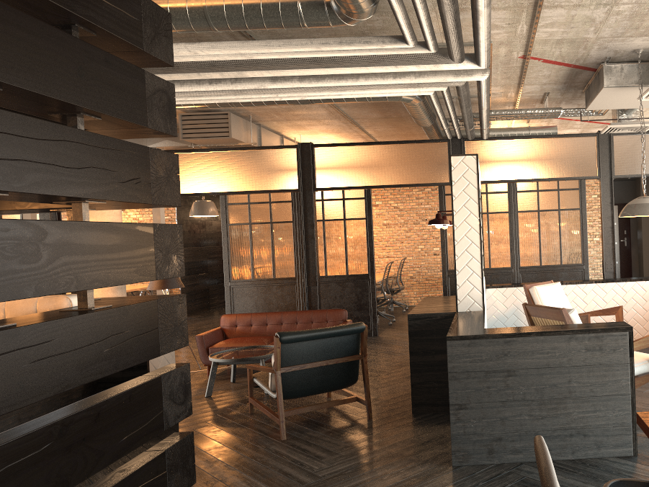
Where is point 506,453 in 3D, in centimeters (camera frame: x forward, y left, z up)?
(361, -111, -132)

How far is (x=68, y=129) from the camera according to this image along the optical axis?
2868 millimetres

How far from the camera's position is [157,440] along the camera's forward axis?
3.47 metres

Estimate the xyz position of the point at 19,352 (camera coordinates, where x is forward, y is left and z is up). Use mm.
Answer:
(2561, 1033, -391)

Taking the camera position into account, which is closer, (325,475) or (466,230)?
(325,475)

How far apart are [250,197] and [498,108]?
3.97 meters

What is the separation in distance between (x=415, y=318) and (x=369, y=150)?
12.0 feet

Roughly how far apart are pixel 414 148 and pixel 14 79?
228 inches

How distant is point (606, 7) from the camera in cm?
406

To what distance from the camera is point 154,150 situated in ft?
11.4

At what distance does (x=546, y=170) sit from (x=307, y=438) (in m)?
4.71

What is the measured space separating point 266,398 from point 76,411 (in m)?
3.35

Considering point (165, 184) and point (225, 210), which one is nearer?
point (165, 184)

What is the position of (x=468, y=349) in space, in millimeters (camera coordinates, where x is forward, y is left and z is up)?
(3662, -876, -666)

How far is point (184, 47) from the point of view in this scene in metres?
4.35

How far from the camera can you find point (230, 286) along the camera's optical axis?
9689mm

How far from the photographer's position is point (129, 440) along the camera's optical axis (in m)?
3.15

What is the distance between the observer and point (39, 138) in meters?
2.71

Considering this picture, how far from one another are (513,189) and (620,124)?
6.96ft

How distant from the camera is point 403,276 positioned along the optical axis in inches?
502

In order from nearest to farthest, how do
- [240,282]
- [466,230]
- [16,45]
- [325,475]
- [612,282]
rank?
[16,45]
[325,475]
[466,230]
[612,282]
[240,282]

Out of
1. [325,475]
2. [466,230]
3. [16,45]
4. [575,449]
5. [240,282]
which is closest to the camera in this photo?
[16,45]

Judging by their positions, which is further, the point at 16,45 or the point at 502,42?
the point at 502,42
